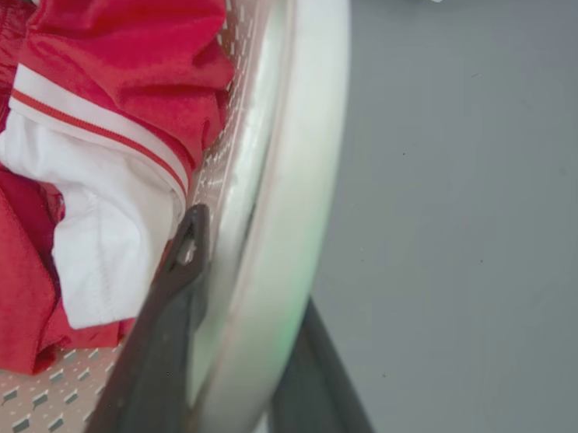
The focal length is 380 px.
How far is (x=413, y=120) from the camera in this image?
1.634ft

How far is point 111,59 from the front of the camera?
136mm

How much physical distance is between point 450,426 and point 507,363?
10.0 cm

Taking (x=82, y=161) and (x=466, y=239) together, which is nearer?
(x=82, y=161)

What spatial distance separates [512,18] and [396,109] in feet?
0.70

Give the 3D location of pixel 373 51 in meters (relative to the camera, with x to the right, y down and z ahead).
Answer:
(0.104, -0.207, 0.493)

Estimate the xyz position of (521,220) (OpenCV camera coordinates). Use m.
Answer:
(0.279, 0.003, 0.519)

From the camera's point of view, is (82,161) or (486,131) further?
(486,131)

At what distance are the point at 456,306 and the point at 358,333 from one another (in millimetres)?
123

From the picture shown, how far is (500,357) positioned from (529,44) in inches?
15.68

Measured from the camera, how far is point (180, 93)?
15.9 centimetres

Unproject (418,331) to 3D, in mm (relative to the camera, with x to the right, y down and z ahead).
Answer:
(145, 131, 477)

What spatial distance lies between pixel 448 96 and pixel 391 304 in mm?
267

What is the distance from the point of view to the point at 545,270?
20.51 inches

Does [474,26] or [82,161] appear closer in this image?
[82,161]

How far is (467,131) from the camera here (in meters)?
0.51

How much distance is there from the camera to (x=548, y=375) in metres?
0.51

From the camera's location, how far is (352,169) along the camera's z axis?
0.47 metres

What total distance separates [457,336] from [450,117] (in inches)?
10.34

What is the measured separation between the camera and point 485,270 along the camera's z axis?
0.50 metres

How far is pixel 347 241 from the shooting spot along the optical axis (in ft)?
1.53
